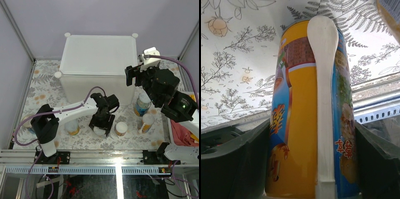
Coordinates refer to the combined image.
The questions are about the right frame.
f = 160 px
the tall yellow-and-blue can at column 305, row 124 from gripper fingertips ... 5.2 cm
